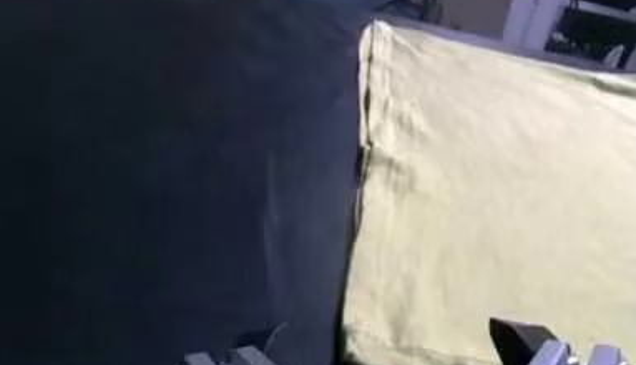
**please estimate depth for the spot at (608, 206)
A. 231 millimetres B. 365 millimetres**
B

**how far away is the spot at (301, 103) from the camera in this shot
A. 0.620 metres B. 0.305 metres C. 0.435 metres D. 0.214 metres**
C

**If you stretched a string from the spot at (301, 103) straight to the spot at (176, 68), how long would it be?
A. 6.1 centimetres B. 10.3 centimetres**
B

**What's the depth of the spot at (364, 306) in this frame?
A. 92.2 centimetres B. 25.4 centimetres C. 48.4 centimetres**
B

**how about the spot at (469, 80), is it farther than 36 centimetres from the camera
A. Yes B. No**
A

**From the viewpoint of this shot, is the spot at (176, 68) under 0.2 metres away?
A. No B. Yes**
A

